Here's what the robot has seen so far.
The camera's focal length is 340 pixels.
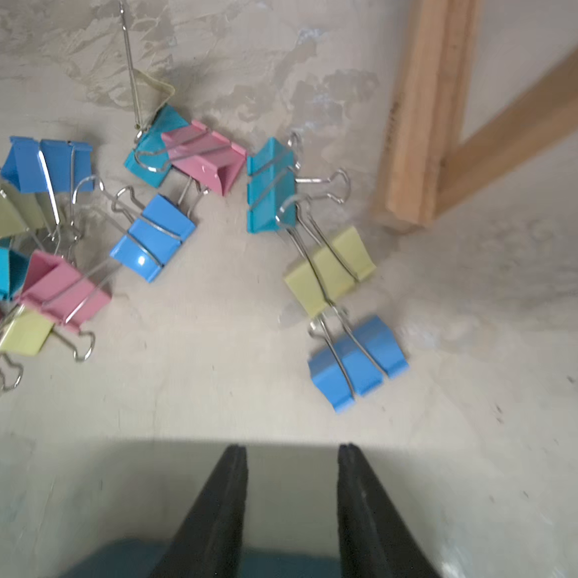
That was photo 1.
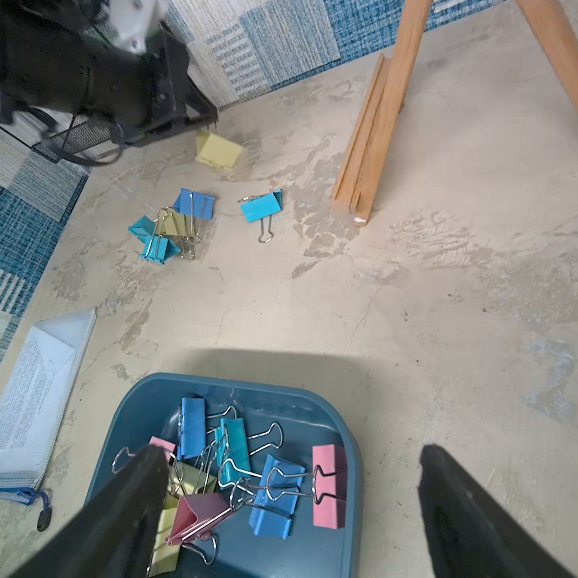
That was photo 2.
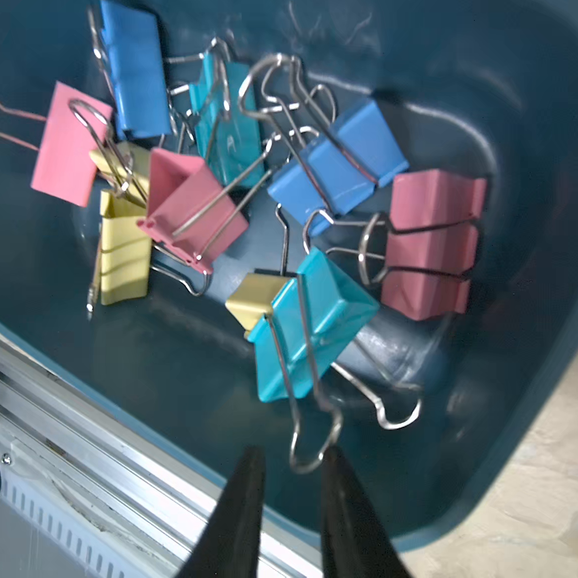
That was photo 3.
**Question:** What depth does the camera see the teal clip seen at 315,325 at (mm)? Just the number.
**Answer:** 126

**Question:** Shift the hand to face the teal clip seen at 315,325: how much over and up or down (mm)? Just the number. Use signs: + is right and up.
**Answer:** [8, 16]

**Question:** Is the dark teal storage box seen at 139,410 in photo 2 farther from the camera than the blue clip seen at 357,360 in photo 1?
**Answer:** yes

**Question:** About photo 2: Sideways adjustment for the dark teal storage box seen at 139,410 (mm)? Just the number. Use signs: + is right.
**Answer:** -157

